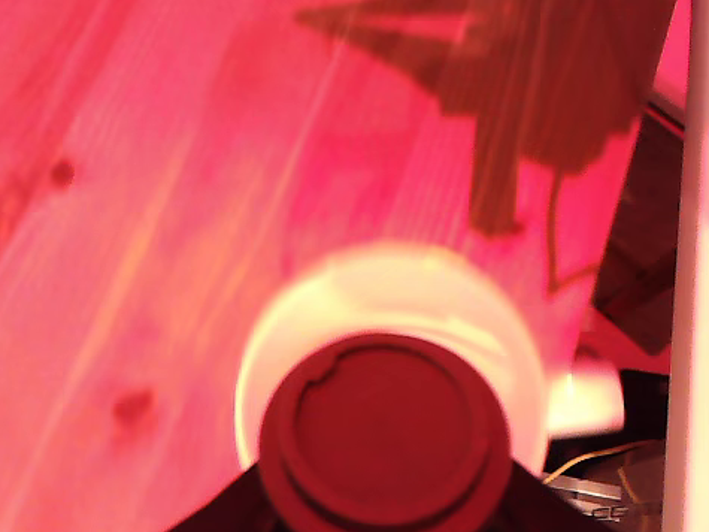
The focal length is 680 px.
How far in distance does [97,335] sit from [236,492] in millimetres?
187

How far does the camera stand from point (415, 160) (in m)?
0.290

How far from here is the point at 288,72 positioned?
30.3 centimetres

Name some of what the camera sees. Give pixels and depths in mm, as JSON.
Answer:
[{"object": "coffee cup", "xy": [318, 305], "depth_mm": 192}, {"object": "dark red coffee capsule", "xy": [385, 449], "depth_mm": 82}]

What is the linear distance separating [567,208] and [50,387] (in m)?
0.218

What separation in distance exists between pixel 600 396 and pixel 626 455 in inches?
22.42

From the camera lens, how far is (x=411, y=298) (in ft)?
0.646

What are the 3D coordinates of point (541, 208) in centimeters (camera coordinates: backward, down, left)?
(-28.3, -2.4, -7.7)

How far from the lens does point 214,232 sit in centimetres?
27.9

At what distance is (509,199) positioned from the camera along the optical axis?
0.284m

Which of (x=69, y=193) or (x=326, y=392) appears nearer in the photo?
(x=326, y=392)

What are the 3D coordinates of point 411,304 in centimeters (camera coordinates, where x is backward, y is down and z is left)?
(-19.7, 1.1, -1.7)

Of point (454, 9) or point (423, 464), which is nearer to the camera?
point (423, 464)

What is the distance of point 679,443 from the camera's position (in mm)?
245

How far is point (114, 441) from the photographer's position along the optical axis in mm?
253

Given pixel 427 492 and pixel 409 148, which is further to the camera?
pixel 409 148

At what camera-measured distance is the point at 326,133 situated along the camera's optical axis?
294 millimetres

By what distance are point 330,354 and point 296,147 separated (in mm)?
213
